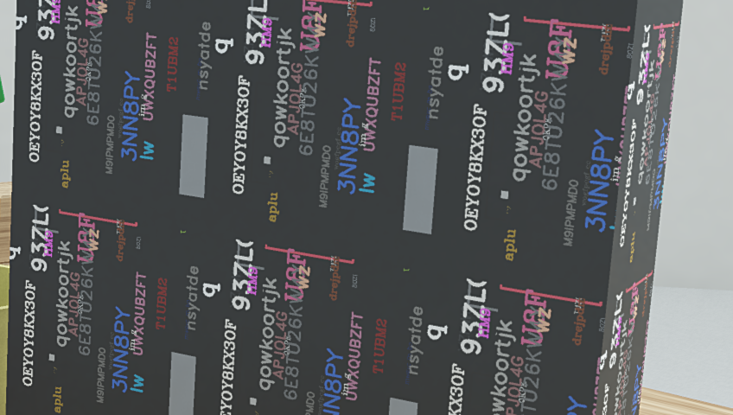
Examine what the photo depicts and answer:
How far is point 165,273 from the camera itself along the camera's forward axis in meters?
0.512

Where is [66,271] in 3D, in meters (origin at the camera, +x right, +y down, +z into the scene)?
(-0.104, 0.022, 0.529)

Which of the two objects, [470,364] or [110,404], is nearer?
[470,364]

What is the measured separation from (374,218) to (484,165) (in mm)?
41

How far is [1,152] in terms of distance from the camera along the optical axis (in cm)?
363.2

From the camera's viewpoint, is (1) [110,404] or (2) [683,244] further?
(2) [683,244]

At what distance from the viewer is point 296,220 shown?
19.21 inches

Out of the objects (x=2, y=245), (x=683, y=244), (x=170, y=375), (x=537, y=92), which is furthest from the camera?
(x=683, y=244)

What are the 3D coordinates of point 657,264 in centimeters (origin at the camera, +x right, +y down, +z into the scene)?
(71.9, 14.2, 377.9)

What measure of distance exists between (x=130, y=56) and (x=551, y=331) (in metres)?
0.167

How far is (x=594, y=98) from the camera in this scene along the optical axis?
441mm

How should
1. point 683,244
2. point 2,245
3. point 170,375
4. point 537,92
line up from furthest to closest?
point 683,244, point 2,245, point 170,375, point 537,92

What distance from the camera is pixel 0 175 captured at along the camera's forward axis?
3.643 metres

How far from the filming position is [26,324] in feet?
1.769

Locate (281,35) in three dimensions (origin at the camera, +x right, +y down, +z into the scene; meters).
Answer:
(-0.027, -0.054, 0.481)

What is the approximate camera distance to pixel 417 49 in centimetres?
46.2

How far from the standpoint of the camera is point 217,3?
1.604 ft

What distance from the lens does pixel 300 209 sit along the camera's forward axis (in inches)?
19.16

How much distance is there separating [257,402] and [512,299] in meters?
0.098

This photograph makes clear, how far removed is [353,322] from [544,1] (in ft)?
0.389

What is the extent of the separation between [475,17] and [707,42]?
3339 mm

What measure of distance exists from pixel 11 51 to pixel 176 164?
3.199m
